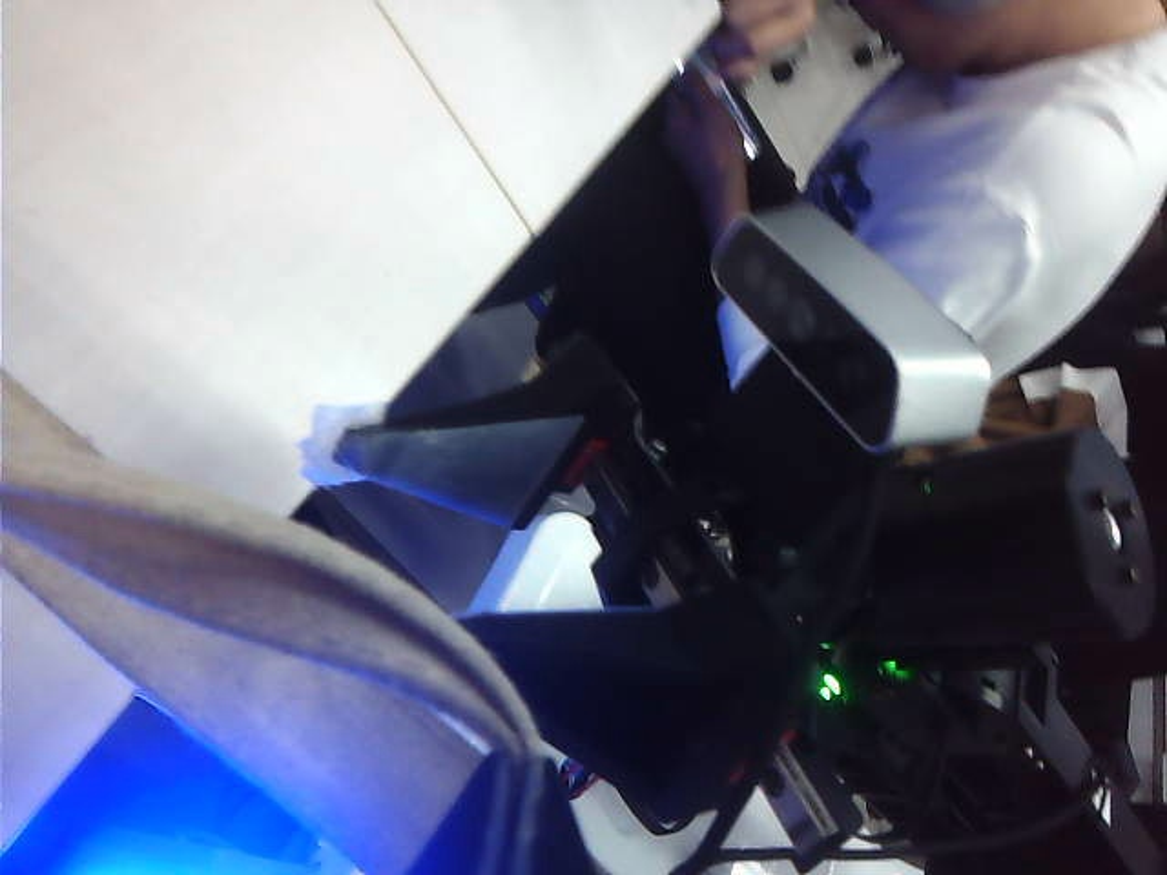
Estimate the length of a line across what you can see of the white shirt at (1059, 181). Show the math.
Actual size ≈ 21.0 cm
Endpoints: (953, 79), (1130, 250)
Apparent size = sqrt((1130 - 953)^2 + (250 - 79)^2) = 246 px
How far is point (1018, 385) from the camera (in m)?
1.141
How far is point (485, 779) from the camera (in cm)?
8.9
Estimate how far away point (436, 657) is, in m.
0.110
